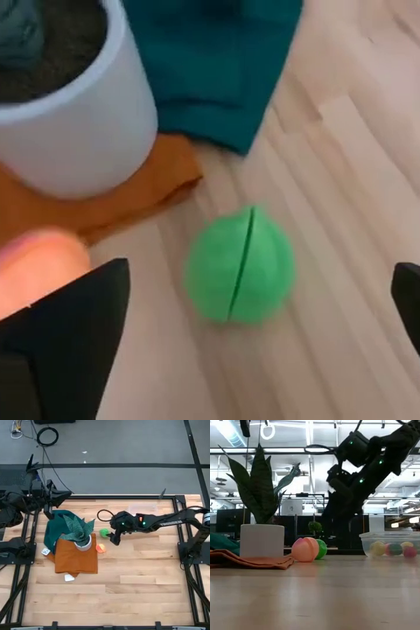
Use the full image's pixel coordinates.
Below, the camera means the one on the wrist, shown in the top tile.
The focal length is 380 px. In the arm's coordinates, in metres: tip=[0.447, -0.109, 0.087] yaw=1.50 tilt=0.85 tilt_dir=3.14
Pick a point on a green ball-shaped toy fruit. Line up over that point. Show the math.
Green ball-shaped toy fruit: pixel (239, 265)
Going straight down, the gripper lands at: (256, 319)
Error right in the image ≈ -0.006 m
Error up in the image ≈ 0.017 m
Image right, in the arm's axes = (cos(yaw), sin(yaw)) = (cos(1.50), sin(1.50)) = (0.071, 0.997)
Image up, in the arm's axes = (-sin(yaw), cos(yaw)) = (-0.997, 0.071)
Move = error right × image right + error up × image up = -0.006 × (0.071, 0.997) + 0.017 × (-0.997, 0.071) = (-0.017, -0.005) m
Target = tip + move = (0.447, -0.109) + (-0.017, -0.005) = (0.430, -0.114) m
Length of the move = √((-0.017)² + (-0.005)²) = 0.018 m
Lined up before the move (within 0.02 m)? 0.018 < 0.02, so yes
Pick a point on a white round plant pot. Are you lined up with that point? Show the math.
White round plant pot: pixel (43, 117)
Going straight down, the gripper lands at: (256, 319)
Error right in the image ≈ -0.085 m
Error up in the image ≈ 0.071 m
Image right, in the arm's axes = (cos(yaw), sin(yaw)) = (cos(1.50), sin(1.50)) = (0.071, 0.997)
Image up, in the arm's axes = (-sin(yaw), cos(yaw)) = (-0.997, 0.071)
Move = error right × image right + error up × image up = -0.085 × (0.071, 0.997) + 0.071 × (-0.997, 0.071) = (-0.077, -0.080) m
Target = tip + move = (0.447, -0.109) + (-0.077, -0.080) = (0.370, -0.189) m
Length of the move = √((-0.077)² + (-0.080)²) = 0.111 m
Lined up (within 0.02 m)? 0.111 ≥ 0.02, so no
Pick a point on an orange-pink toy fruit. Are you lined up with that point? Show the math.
Orange-pink toy fruit: pixel (27, 274)
Going straight down, the gripper lands at: (256, 319)
Error right in the image ≈ -0.093 m
Error up in the image ≈ 0.014 m
Image right, in the arm's axes = (cos(yaw), sin(yaw)) = (cos(1.50), sin(1.50)) = (0.071, 0.997)
Image up, in the arm's axes = (-sin(yaw), cos(yaw)) = (-0.997, 0.071)
Move = error right × image right + error up × image up = -0.093 × (0.071, 0.997) + 0.014 × (-0.997, 0.071) = (-0.021, -0.092) m
Target = tip + move = (0.447, -0.109) + (-0.021, -0.092) = (0.426, -0.201) m
Length of the move = √((-0.021)² + (-0.092)²) = 0.094 m
Lined up (within 0.02 m)? 0.094 ≥ 0.02, so no
